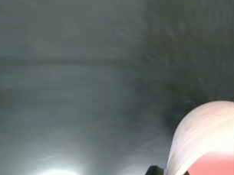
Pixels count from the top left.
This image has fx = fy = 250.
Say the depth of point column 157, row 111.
In this image, the depth of point column 157, row 111 is roughly 7.0 inches.
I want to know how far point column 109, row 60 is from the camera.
The distance between the camera and point column 109, row 60 comes out to 6.9 inches.
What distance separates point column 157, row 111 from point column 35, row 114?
The actual distance between point column 157, row 111 and point column 35, row 114 is close to 3.3 inches.
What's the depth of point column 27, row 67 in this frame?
Relative to the camera, point column 27, row 67 sits at a depth of 7.0 inches.
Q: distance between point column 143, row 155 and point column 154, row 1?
The estimated distance from point column 154, row 1 to point column 143, row 155 is 4.3 inches.
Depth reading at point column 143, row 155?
In camera coordinates, point column 143, row 155 has a depth of 7.0 inches.
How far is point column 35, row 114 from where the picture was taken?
The range from the camera to point column 35, row 114 is 7.0 inches.
